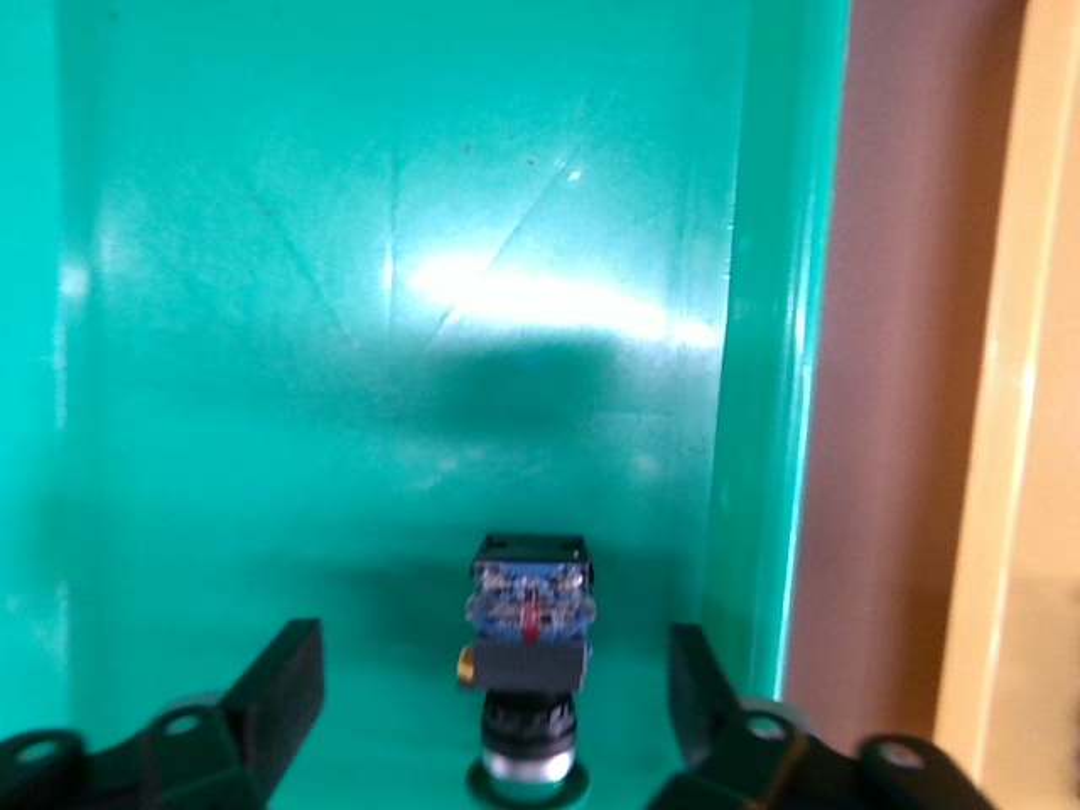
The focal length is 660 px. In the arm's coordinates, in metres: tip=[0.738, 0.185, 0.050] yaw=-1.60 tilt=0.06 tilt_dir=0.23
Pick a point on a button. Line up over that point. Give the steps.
Button: pixel (529, 643)
Spot straight below the gripper: (507, 610)
Gap right in the picture ≈ 0.006 m
Gap up in the picture ≈ -0.009 m
Picture right, in the arm's axes = (cos(yaw), sin(yaw)) = (cos(-1.60), sin(-1.60)) = (-0.029, -1.000)
Picture up, in the arm's axes = (-sin(yaw), cos(yaw)) = (1.000, -0.029)
Move = gap right × picture right + gap up × picture up = 0.006 × (-0.029, -1.000) + (-0.009) × (1.000, -0.029) = (-0.009, -0.006) m
New position = tip + move = (0.738, 0.185) + (-0.009, -0.006) = (0.729, 0.179) m
Length of the move = √((-0.009)² + (-0.006)²) = 0.011 m
Lined up already (within 0.02 m)? 0.011 < 0.02, so yes
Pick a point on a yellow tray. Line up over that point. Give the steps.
Yellow tray: pixel (1013, 421)
Spot straight below the gripper: (507, 610)
Gap right in the picture ≈ 0.145 m
Gap up in the picture ≈ 0.053 m
Picture right, in the arm's axes = (cos(yaw), sin(yaw)) = (cos(-1.60), sin(-1.60)) = (-0.029, -1.000)
Picture up, in the arm's axes = (-sin(yaw), cos(yaw)) = (1.000, -0.029)
Move = gap right × picture right + gap up × picture up = 0.145 × (-0.029, -1.000) + 0.053 × (1.000, -0.029) = (0.049, -0.147) m
New position = tip + move = (0.738, 0.185) + (0.049, -0.147) = (0.787, 0.038) m
Length of the move = √(0.049² + (-0.147)²) = 0.155 m
Lined up already (within 0.02 m)? 0.155 ≥ 0.02, so no
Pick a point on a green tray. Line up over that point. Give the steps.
Green tray: pixel (338, 338)
Spot straight below the gripper: (507, 610)
Gap right in the picture ≈ -0.054 m
Gap up in the picture ≈ 0.079 m
Picture right, in the arm's axes = (cos(yaw), sin(yaw)) = (cos(-1.60), sin(-1.60)) = (-0.029, -1.000)
Picture up, in the arm's axes = (-sin(yaw), cos(yaw)) = (1.000, -0.029)
Move = gap right × picture right + gap up × picture up = -0.054 × (-0.029, -1.000) + 0.079 × (1.000, -0.029) = (0.081, 0.052) m
New position = tip + move = (0.738, 0.185) + (0.081, 0.052) = (0.819, 0.237) m
Length of the move = √(0.081² + 0.052²) = 0.096 m
Lined up already (within 0.02 m)? 0.096 ≥ 0.02, so no
